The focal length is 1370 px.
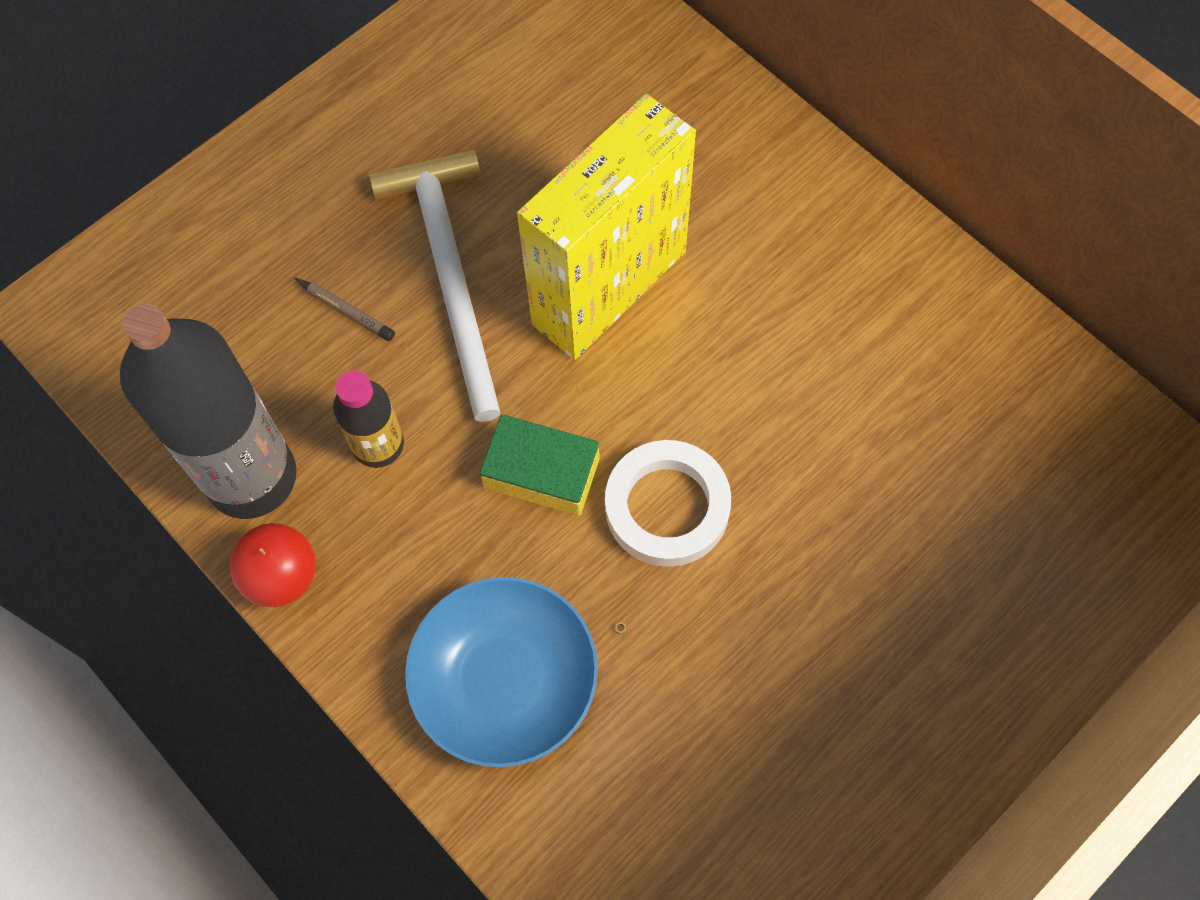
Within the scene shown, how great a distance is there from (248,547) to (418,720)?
0.213m

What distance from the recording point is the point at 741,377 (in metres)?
1.323

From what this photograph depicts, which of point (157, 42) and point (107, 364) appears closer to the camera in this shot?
point (107, 364)

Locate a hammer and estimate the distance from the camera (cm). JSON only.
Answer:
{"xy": [447, 263], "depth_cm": 134.7}

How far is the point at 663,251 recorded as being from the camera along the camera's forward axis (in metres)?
1.324

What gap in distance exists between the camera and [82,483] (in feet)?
7.212

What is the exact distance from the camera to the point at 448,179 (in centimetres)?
139.7

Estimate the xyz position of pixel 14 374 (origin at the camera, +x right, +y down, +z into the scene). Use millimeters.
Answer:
(-973, -125, 2274)

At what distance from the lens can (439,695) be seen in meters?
1.198

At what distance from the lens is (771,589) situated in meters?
1.243

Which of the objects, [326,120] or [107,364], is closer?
[107,364]

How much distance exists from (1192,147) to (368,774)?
1429 mm

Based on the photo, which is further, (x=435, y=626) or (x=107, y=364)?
(x=107, y=364)

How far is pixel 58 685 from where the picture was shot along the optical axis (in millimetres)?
1729

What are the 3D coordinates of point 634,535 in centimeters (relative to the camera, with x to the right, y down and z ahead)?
(3.1, 7.7, 123.9)

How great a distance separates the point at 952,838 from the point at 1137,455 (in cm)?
40.5

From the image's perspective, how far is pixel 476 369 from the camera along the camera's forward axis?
4.274ft

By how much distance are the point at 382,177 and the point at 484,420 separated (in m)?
0.282
